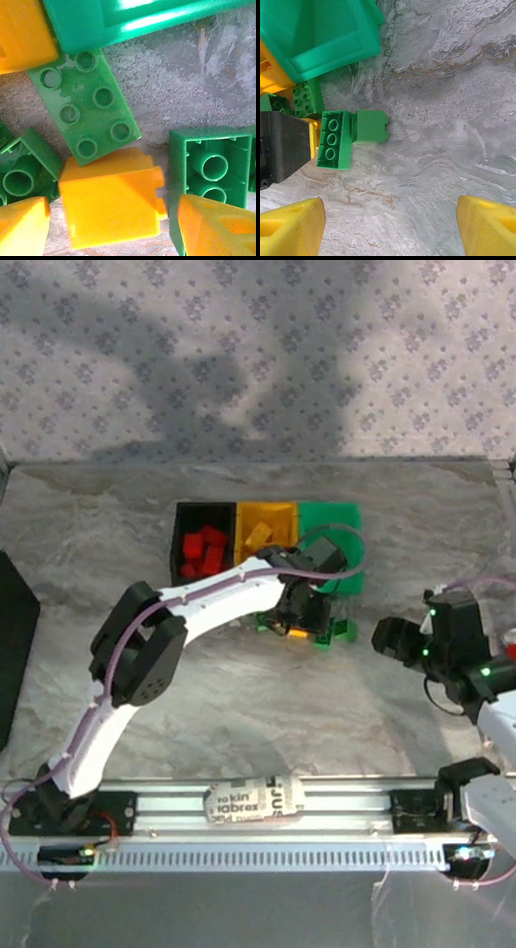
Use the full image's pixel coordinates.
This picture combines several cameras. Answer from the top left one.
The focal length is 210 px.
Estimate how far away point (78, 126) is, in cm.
9.0
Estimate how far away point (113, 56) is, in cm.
10.4
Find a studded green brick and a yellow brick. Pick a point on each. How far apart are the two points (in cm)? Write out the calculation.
Studded green brick: at (86, 100), depth: about 8.8 cm
Yellow brick: at (112, 197), depth: about 8.5 cm
Difference in the image plane: about 4.1 cm
Depth difference = 8.8 - 8.5 = 0.3 cm
Straight-line distance = sqrt(difference in the image plane^2 + depth difference^2) = sqrt(4.1^2 + 0.3^2) = 4.1 cm
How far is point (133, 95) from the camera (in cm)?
10.9
